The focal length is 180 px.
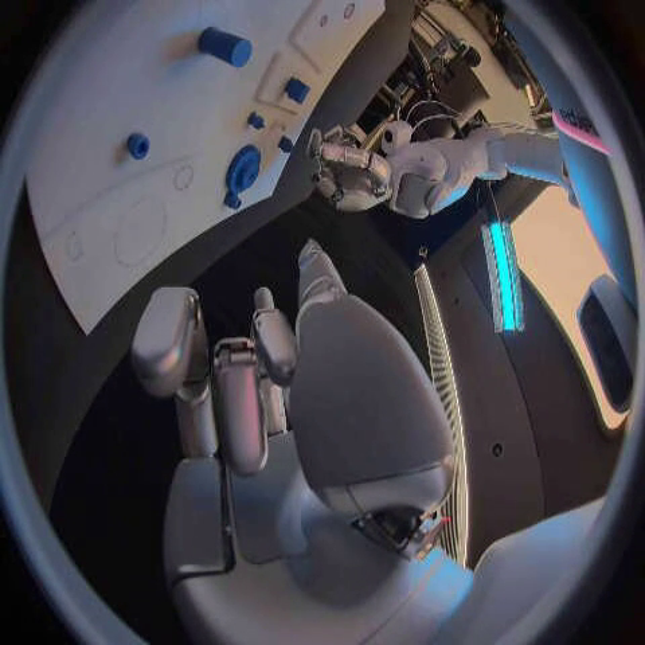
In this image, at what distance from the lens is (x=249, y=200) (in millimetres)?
306

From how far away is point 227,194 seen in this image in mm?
225

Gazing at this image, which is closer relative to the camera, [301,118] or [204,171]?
[204,171]

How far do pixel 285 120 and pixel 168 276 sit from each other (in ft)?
0.87

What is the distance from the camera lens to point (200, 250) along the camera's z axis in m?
0.27

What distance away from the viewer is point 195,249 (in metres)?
0.25

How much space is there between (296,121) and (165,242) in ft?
0.85

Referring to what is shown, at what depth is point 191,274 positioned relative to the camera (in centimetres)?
28.4

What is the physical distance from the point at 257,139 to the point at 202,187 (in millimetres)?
97

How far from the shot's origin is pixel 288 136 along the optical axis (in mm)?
257

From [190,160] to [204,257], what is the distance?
19.4 centimetres

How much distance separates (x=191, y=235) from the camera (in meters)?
0.21

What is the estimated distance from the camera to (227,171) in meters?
0.19

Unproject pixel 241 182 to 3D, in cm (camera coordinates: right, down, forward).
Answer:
(-10.7, -15.7, 21.2)

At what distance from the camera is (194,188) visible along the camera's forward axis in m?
0.16

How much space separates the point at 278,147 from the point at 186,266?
0.749ft

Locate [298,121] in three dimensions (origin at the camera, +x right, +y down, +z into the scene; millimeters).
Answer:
(-33, -285, 245)

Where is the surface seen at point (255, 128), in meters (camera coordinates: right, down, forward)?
(-0.074, -0.186, 0.162)
